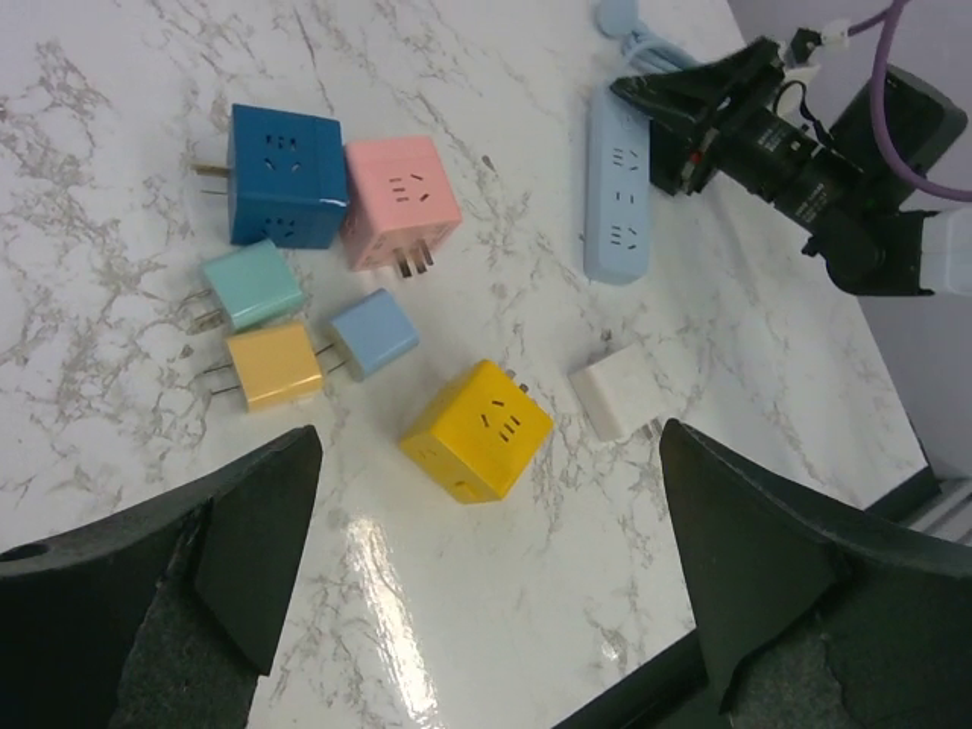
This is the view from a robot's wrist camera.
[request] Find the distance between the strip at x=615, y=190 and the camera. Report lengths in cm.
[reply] 47.8cm.
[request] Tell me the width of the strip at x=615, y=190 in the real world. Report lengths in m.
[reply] 0.052m.
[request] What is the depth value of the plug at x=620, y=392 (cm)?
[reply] 42.2cm.
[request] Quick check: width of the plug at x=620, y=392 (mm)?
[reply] 56mm.
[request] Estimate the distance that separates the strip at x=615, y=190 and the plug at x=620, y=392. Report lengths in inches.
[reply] 6.7in.
